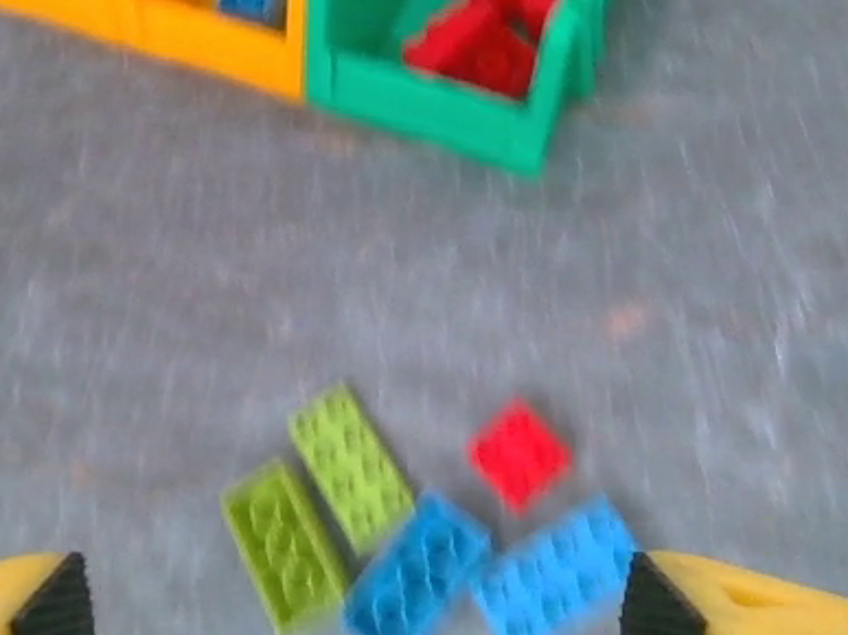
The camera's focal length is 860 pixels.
- Would cropping away the left half of this picture keep the blue brick at (x=566, y=572) in view?
- Yes
- Hooking the blue brick at (x=566, y=572) and towing it leftward across the picture would take it which way, toward the centre or away from the centre?
- Toward the centre
